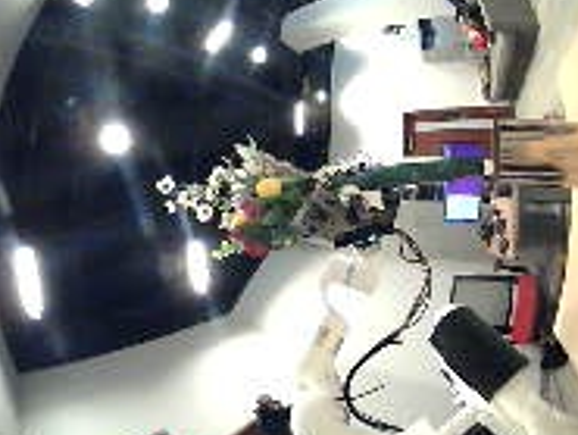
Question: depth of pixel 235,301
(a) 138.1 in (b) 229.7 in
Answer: a

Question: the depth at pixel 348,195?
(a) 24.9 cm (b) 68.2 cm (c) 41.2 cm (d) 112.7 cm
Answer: c

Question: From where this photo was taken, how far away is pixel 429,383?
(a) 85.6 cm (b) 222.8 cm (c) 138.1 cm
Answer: c

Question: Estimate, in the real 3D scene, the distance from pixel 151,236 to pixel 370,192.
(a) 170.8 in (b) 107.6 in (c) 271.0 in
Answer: b

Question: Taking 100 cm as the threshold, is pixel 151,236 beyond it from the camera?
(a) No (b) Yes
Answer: b

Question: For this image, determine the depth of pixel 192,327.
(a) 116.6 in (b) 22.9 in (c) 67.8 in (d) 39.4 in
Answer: a

